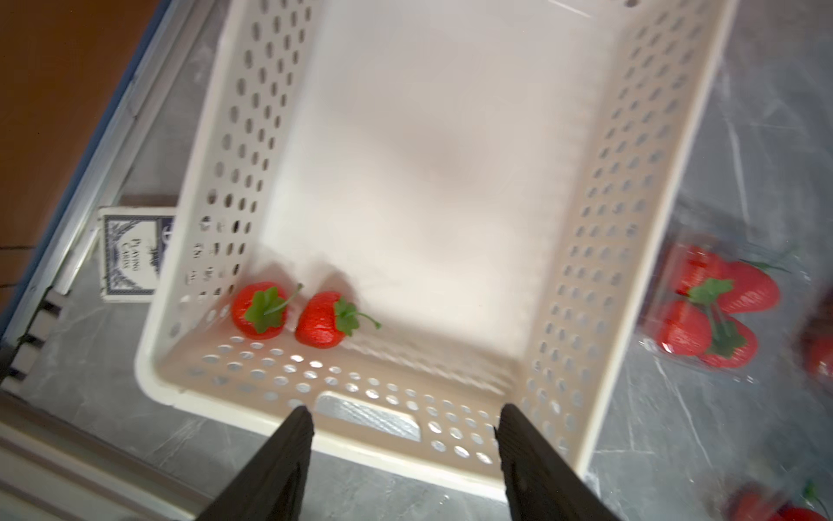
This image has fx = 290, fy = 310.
[request] how far to strafe and how far to raise or lower to aim at the white basket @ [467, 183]
In m, please. Leave out the unit. Count right and down as positive.
[reply] 0.048, -0.031
[request] How far must the arm move sideways so the gripper is aligned with the red strawberry @ [683, 335] (m)? Leave out the unit. Positive means right.
[reply] 0.205
[request] What forward distance along the tool axis separates the fingertips from the white basket (m)? Leave out the unit.
[reply] 0.174
[request] What's the remaining forward stroke to the red strawberry @ [683, 335] (m)? Leave out the unit.
[reply] 0.106
